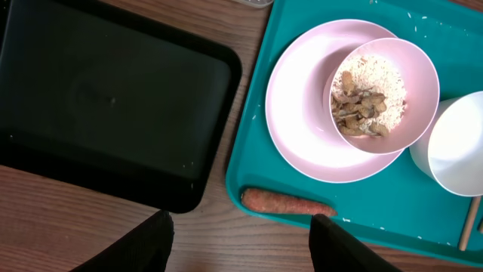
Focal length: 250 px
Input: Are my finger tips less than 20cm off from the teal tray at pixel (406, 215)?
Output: no
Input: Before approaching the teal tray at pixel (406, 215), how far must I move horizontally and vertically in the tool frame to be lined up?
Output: It's 22cm right and 17cm down.
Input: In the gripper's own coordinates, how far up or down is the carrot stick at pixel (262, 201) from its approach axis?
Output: Shift 12cm down.
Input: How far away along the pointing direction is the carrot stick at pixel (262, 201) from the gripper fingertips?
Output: The carrot stick at pixel (262, 201) is 15cm ahead.
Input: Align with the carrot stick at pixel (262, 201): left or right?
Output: That's right.
